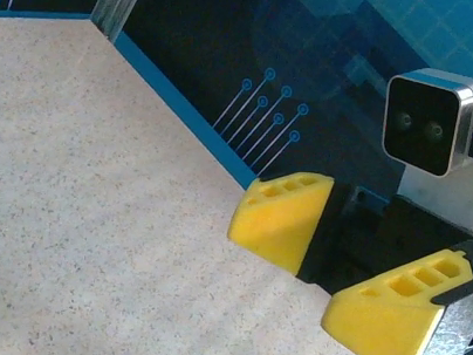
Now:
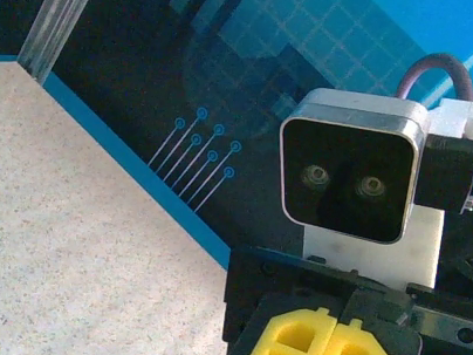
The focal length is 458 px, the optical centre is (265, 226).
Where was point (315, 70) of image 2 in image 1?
[392, 29]
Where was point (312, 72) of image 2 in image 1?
[388, 31]
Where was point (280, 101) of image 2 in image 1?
[352, 62]
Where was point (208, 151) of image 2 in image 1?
[275, 114]
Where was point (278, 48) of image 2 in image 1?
[353, 5]
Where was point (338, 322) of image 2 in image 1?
moved
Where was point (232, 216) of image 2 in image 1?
hidden
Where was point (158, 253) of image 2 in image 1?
[221, 214]
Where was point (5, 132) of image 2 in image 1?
[79, 88]
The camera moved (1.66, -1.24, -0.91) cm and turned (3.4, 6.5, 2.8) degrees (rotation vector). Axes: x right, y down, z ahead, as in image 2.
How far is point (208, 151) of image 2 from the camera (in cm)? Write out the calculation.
Same point in image 1: (275, 114)
Lens distortion: small
Without the rotation = (275, 114) rotated by (-3.4, -6.5, -2.8) degrees = (218, 143)
Disparity in x = 218 − 208 = 10 px
Pixels from centre = 218 − 265 = -47 px
Depth = (focal length × move right − pixels from centre × move ahead) ÷ disparity = (458 × 1.66 − (-47) × (-0.91)) ÷ 10 = (760.28 − 42.77) ÷ 10 = 717.51 ÷ 10 = 71.8 cm
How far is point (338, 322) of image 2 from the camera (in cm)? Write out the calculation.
Same point in image 1: it moved, so can't triangulate
Estimated depth ≈ 14.3 cm
